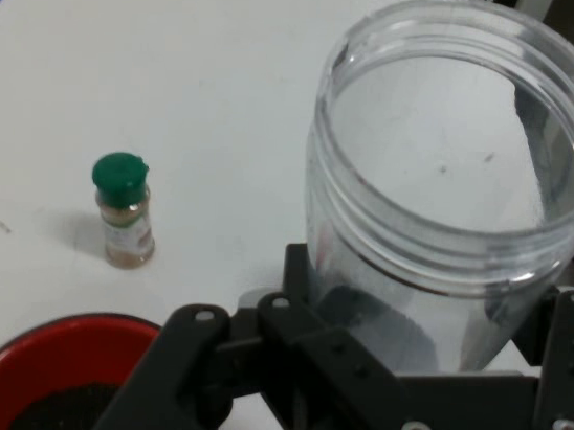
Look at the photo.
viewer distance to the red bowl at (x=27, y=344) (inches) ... 16.0
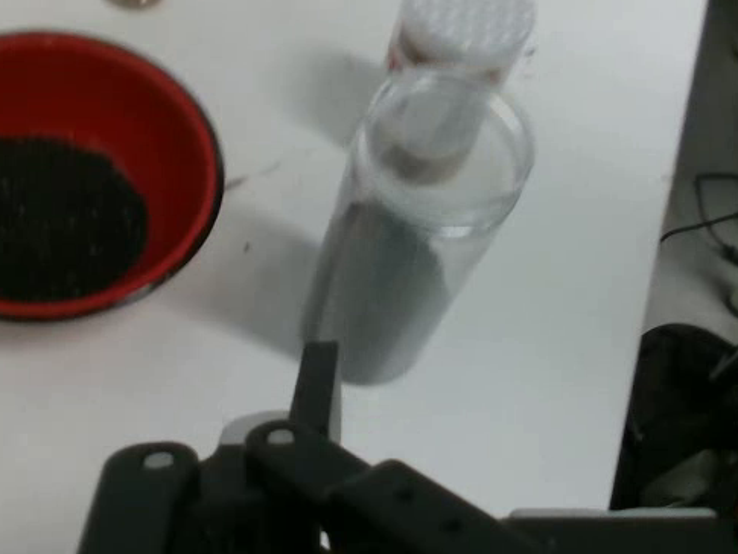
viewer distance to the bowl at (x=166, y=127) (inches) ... 18.1
